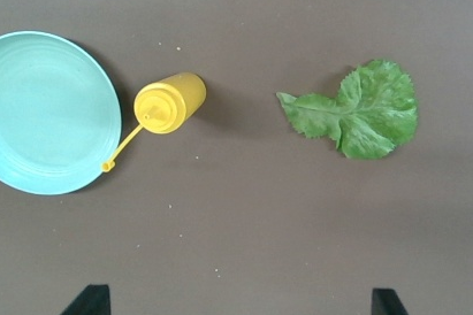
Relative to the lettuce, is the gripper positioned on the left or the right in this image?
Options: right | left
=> left
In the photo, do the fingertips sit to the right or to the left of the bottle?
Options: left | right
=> right
